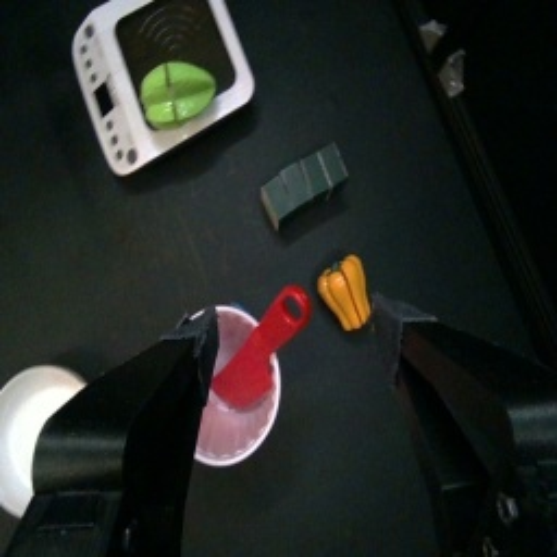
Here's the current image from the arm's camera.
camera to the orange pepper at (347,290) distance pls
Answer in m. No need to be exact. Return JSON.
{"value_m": 0.37}

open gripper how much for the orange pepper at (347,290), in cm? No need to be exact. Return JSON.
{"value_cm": 5}

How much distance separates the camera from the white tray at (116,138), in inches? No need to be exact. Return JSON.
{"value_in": 16}

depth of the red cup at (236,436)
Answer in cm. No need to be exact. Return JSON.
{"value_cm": 31}

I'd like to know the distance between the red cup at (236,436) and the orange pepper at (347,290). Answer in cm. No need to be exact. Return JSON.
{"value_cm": 16}

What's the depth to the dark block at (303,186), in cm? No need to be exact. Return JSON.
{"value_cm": 39}

